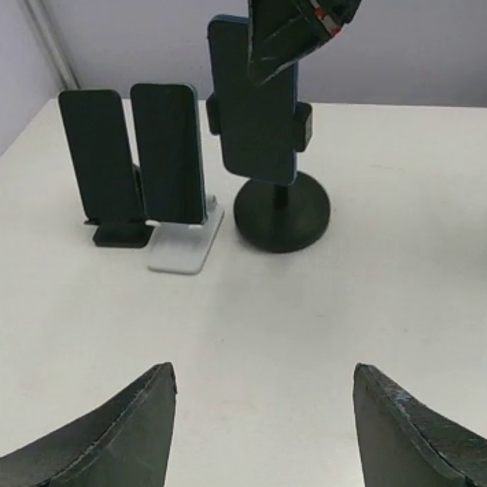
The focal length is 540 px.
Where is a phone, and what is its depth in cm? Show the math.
Location: (163, 107)
Edges: (162, 84), (174, 222)
Size in pixels = √((174 - 162)² + (222 - 84)²) = 139 px
Real size ≈ 14.2 cm
Distance = focal length · real size / size in pixels = 540 · 14.2 / 139 = 55.2 cm
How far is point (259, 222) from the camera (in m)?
0.61
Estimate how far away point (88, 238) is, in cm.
66.1
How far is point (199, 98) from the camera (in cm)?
87.3
